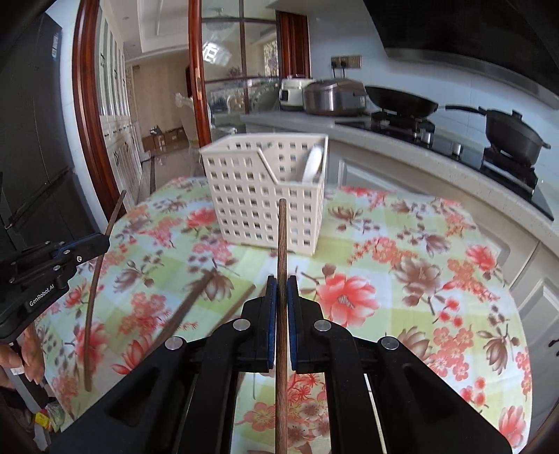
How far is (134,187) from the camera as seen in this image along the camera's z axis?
6.928 ft

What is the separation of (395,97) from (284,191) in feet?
2.137

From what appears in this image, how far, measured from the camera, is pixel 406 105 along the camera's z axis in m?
0.560

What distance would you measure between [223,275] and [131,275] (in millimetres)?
159

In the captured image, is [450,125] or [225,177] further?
[450,125]

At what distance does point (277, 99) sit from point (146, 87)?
15.396ft

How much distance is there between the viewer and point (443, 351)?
0.513ft

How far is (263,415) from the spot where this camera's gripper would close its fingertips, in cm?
12.4

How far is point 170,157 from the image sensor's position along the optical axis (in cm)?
372.4

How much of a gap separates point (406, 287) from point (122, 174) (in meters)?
2.205

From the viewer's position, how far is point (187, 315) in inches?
8.78

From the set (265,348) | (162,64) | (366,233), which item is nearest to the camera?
(265,348)

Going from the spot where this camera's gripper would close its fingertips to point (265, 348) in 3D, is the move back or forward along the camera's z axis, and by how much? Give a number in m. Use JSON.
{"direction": "back", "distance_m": 0.065}

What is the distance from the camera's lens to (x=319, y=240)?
324 mm

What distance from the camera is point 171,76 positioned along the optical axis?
3923mm

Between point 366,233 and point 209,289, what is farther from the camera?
point 366,233

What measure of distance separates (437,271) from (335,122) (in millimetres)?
659

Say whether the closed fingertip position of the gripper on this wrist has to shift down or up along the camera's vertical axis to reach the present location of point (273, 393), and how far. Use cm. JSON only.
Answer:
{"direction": "down", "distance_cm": 10.8}

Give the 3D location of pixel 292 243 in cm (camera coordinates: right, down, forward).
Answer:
(1.6, 1.7, 29.2)

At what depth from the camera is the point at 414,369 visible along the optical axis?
46mm

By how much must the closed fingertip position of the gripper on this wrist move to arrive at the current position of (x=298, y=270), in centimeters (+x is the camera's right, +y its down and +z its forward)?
(2.2, 1.5, 14.8)

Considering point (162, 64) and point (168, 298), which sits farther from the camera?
point (162, 64)

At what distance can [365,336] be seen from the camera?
193mm

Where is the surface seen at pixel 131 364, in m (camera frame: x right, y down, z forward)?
(-0.166, 0.148, 0.161)

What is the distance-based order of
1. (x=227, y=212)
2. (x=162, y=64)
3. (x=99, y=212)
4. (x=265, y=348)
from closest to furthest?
(x=265, y=348) → (x=227, y=212) → (x=99, y=212) → (x=162, y=64)

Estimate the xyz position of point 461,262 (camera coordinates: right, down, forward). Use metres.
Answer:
(0.290, 0.051, 0.255)

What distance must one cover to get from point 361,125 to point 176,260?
747 mm
